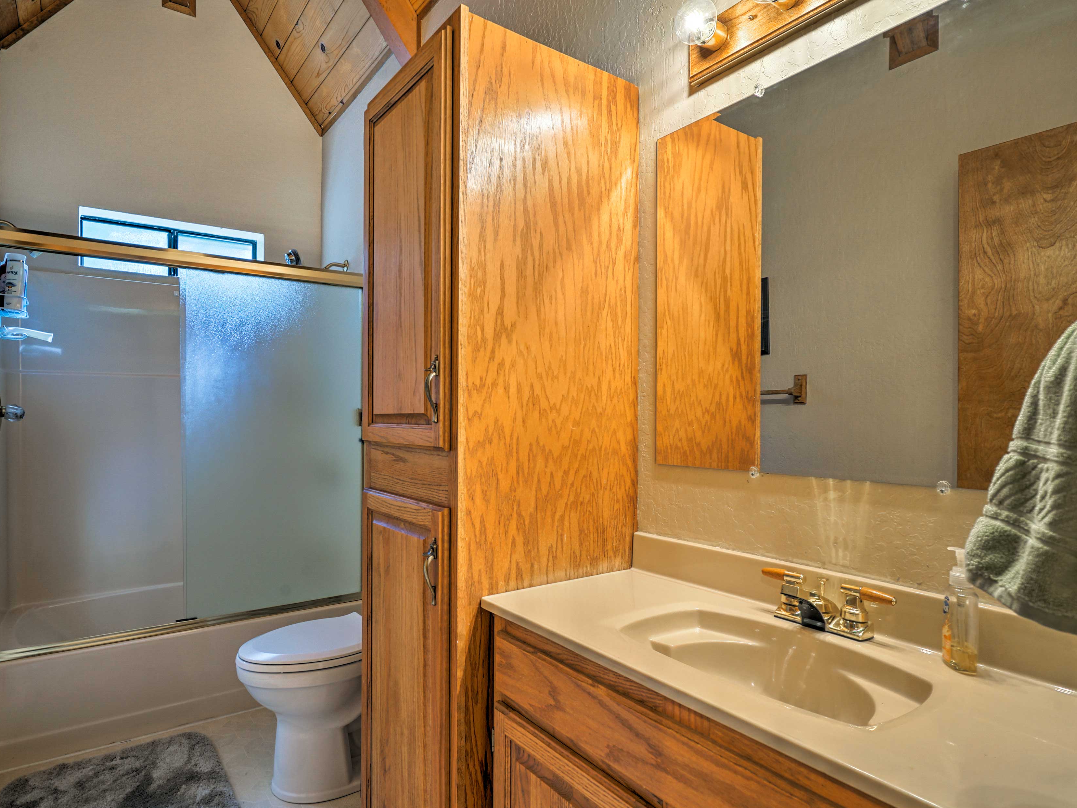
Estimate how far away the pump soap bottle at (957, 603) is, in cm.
88.6
